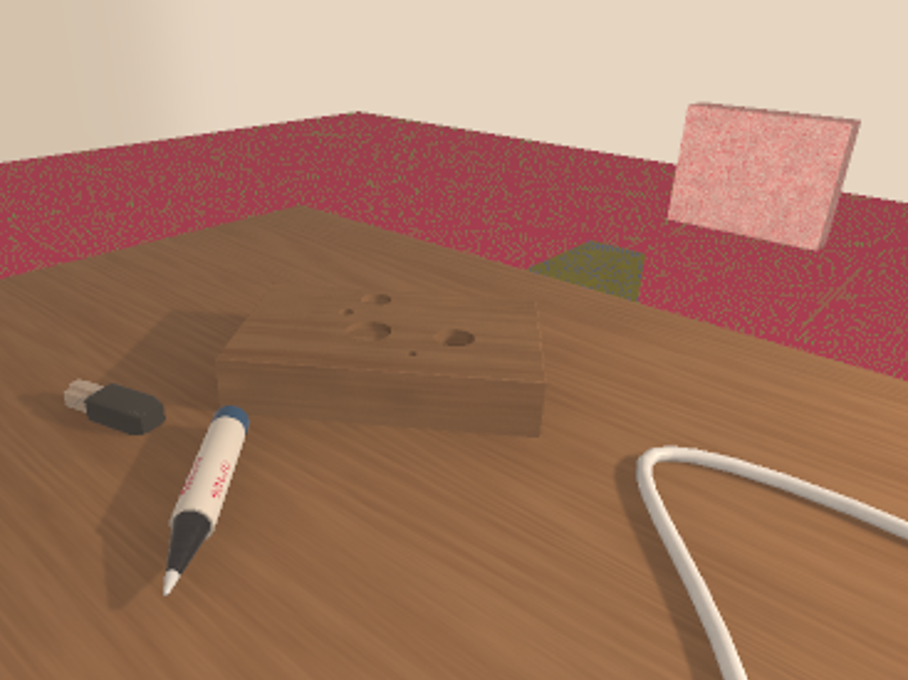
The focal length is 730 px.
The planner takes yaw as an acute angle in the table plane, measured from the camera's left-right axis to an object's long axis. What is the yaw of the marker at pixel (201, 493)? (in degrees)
86 degrees
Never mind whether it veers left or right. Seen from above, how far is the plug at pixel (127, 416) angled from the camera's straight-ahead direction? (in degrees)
68 degrees
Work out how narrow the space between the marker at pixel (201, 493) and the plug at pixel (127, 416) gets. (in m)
0.024 meters
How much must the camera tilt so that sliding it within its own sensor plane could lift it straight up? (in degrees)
26 degrees
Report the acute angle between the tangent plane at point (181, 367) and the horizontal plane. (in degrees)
0 degrees
